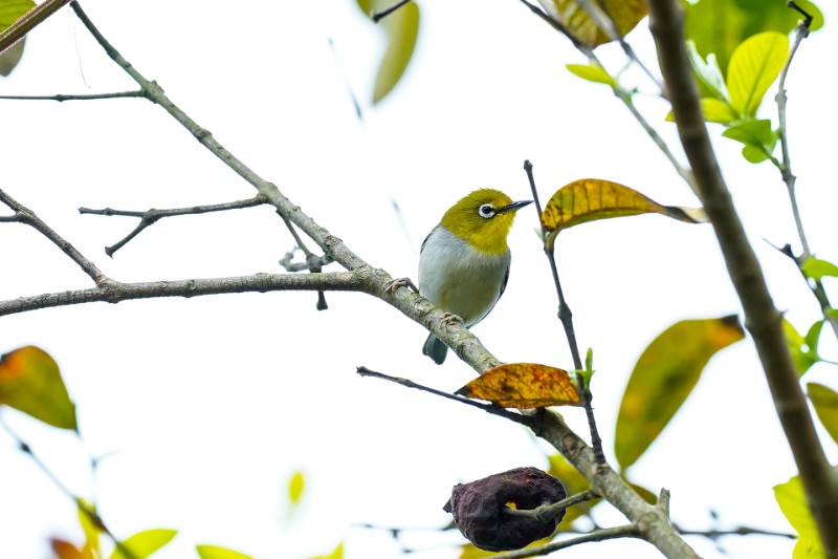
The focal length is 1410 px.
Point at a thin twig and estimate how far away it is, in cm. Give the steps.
Pixel: (568, 325)
Opposite edges: (528, 159), (601, 461)
Size in pixels = sqrt((601 - 528)^2 + (461 - 159)^2) = 311 px
Actual size ≈ 14.9 cm
Depth = focal length * actual size / size in pixels = 1410 * 14.9 / 311 = 67.6 cm
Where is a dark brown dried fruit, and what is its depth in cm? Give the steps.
Pixel: (494, 513)
Opposite edges: (454, 519), (566, 495)
Size in pixels = sqrt((566 - 454)^2 + (519 - 495)^2) = 115 px
Actual size ≈ 6.0 cm
Depth = focal length * actual size / size in pixels = 1410 * 6.0 / 115 = 73.6 cm
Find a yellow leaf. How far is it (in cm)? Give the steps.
Pixel: (604, 206)
Opposite edges: (546, 206), (701, 210)
Size in pixels = sqrt((701 - 546)^2 + (210 - 206)^2) = 155 px
Actual size ≈ 7.8 cm
Depth = focal length * actual size / size in pixels = 1410 * 7.8 / 155 = 71.0 cm
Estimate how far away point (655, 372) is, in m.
0.715
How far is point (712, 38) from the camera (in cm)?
75.7
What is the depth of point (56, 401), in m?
0.783
